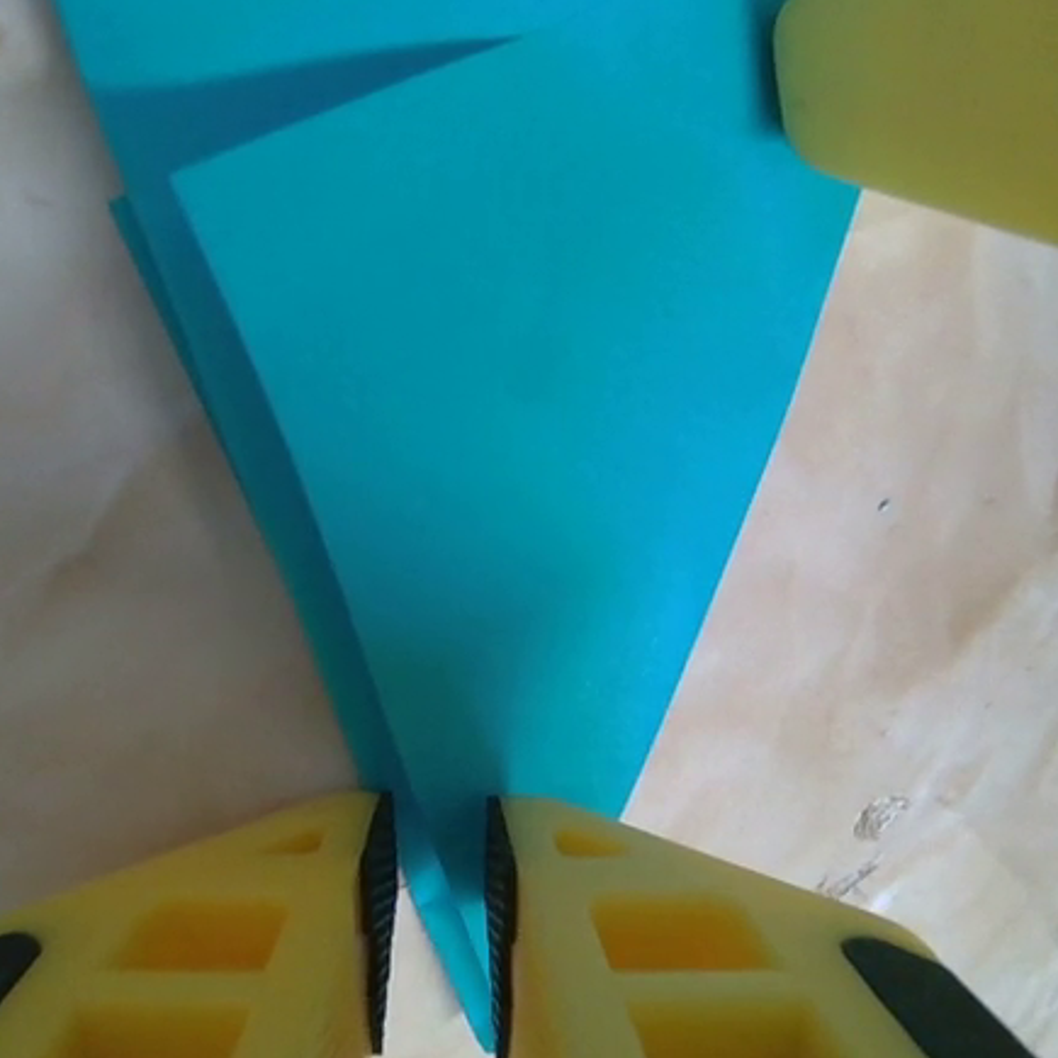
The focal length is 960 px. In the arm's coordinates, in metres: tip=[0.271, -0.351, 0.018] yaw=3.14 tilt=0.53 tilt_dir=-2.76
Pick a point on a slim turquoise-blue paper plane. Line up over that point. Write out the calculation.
Slim turquoise-blue paper plane: at (480, 237)
Going straight down, the gripper lands at: (436, 832)
Offset right in the picture ≈ 0.004 m
Offset up in the picture ≈ 0.057 m
Picture right, in the arm's axes = (cos(yaw), sin(yaw)) = (cos(3.14), sin(3.14)) = (-1.000, 0.002)
Picture up, in the arm's axes = (-sin(yaw), cos(yaw)) = (-0.002, -1.000)
Move = offset right * picture right + offset up * picture up = 0.004 * (-1.000, 0.002) + 0.057 * (-0.002, -1.000) = (-0.004, -0.057) m
Target = tip + move = (0.271, -0.351) + (-0.004, -0.057) = (0.267, -0.408) m
Distance to move = sqrt((-0.004)^2 + (-0.057)^2) = 0.057 m
Already lined up (within 0.02 m)? 0.057 >= 0.02, so no
